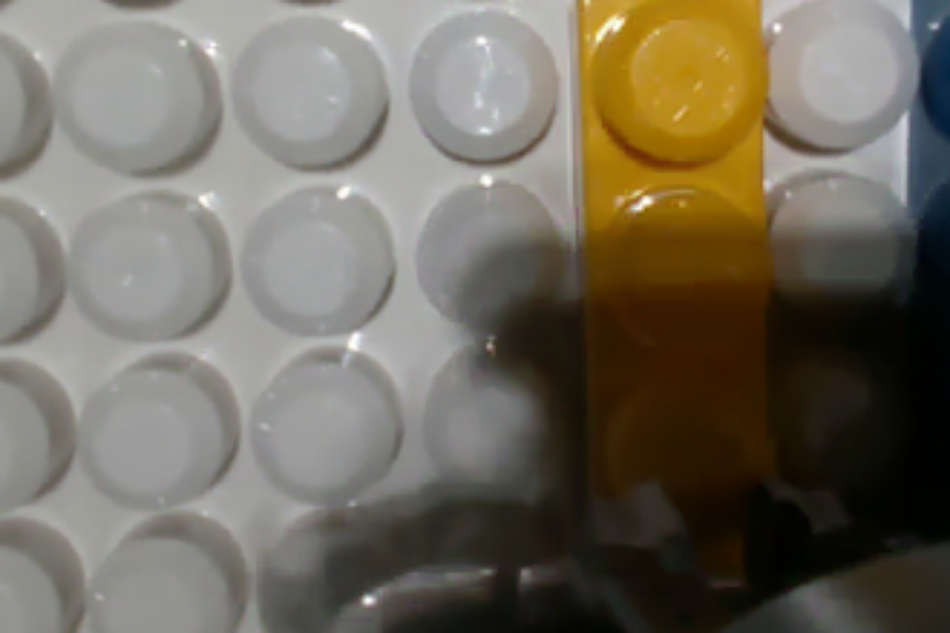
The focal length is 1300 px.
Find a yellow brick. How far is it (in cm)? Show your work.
Pixel: (672, 41)
Opposite edges: (587, 279), (768, 276)
Apparent size = √((768 - 587)² + (279 - 276)²) = 181 px
Actual size ≈ 3.1 cm
Distance = focal length · actual size / apparent size = 1300 · 3.1 / 181 = 22.3 cm
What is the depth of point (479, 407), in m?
0.241
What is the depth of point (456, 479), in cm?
24.3
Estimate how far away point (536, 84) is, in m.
0.232
